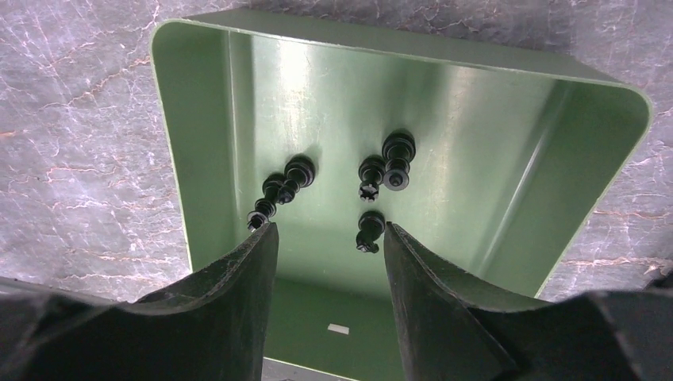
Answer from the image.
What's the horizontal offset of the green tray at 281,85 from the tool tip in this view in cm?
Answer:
Left: 2.7cm
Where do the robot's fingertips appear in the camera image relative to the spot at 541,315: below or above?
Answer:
Above
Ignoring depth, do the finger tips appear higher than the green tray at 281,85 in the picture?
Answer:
No
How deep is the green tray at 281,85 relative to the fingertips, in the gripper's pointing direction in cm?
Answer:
8.6cm
